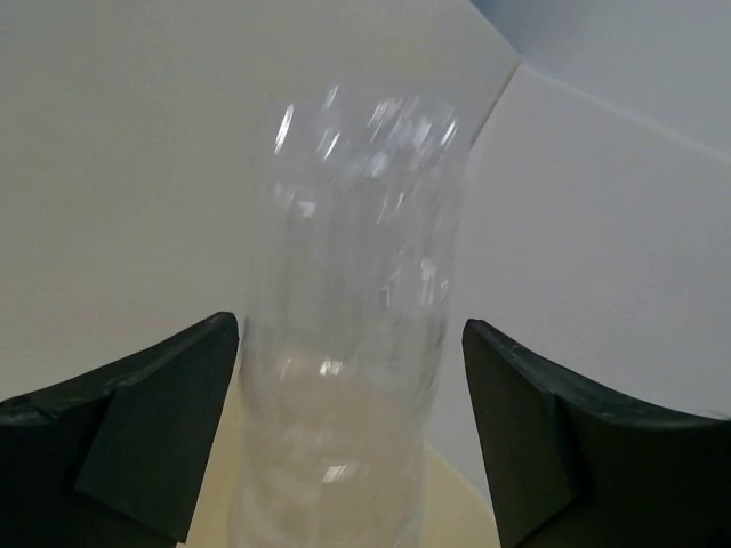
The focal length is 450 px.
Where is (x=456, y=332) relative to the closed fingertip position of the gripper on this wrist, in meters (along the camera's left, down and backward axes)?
(-0.136, 0.061, -0.494)

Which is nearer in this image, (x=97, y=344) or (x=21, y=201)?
(x=21, y=201)

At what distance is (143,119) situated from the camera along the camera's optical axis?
0.292 metres

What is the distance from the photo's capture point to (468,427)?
25.01 inches

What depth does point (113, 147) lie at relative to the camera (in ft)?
0.952

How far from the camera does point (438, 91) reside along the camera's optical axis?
1.629ft

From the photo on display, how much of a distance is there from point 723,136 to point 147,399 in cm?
57.1

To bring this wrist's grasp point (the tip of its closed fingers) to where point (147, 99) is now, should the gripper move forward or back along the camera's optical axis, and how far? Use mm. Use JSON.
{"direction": "forward", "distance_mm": 137}

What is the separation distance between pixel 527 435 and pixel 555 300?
508 mm

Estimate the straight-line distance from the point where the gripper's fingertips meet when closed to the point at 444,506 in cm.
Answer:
19.5

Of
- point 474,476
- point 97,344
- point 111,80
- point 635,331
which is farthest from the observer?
point 474,476

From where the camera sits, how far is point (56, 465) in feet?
0.218

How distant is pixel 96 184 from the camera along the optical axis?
0.297 meters

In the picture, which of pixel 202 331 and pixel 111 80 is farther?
pixel 111 80

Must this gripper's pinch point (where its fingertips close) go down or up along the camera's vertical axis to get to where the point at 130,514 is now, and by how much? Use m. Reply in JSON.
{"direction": "down", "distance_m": 0.030}

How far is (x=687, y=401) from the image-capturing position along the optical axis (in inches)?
18.88

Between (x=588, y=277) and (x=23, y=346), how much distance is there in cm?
56.3

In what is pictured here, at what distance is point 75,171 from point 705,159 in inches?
22.44

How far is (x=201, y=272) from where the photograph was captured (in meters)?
0.413

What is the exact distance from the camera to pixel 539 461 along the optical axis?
0.086 meters

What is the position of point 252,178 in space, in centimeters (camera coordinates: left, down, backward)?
(9.7, -8.6, -38.8)

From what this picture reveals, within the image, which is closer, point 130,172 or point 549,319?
point 130,172

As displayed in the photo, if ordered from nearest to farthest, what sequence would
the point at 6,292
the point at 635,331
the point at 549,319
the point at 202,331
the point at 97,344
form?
1. the point at 202,331
2. the point at 6,292
3. the point at 97,344
4. the point at 635,331
5. the point at 549,319

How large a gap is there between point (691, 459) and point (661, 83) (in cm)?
57.5

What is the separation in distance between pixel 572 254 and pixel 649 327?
0.382 feet

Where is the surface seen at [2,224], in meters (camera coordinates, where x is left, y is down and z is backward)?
(0.222, -0.033, -0.272)

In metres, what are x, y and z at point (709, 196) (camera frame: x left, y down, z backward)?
(-0.358, -0.085, -0.461)
